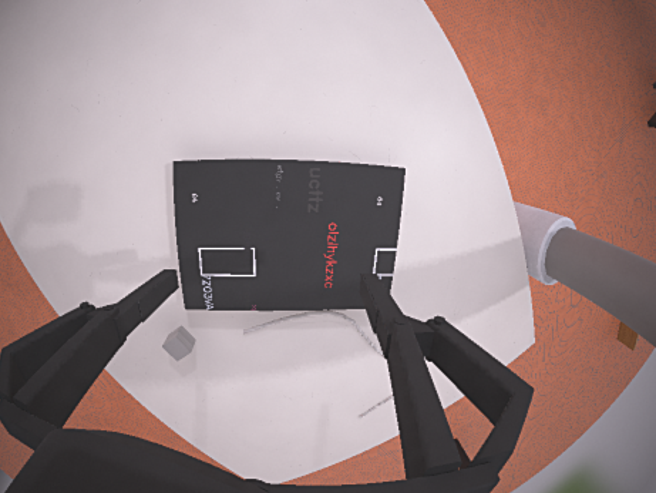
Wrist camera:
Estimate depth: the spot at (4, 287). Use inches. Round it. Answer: About 28 in
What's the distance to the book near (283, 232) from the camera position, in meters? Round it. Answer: About 0.23 m
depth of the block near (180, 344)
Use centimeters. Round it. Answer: About 24 cm
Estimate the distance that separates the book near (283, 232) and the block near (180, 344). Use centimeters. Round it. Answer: About 14 cm
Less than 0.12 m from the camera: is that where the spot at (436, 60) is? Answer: No
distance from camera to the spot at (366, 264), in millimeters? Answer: About 248 mm
